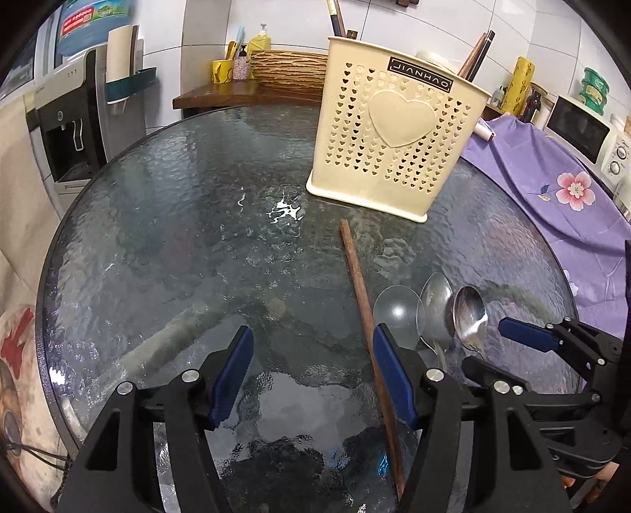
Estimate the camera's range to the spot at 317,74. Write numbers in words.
Five hundred thirty-eight millimetres
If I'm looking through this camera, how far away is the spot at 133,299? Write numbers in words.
One hundred thirty-three millimetres
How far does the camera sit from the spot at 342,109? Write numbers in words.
One hundred sixty-eight millimetres
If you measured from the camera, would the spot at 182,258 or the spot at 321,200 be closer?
The spot at 182,258
